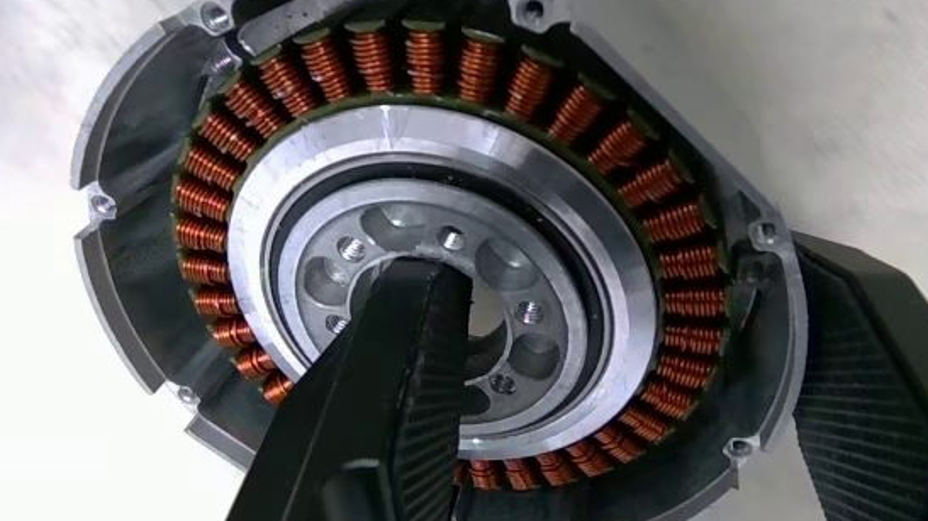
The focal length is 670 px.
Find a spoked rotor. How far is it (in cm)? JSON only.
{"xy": [424, 67], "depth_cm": 7.5}
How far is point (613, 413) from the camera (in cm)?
9.3
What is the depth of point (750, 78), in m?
0.09
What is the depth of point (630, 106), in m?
0.07
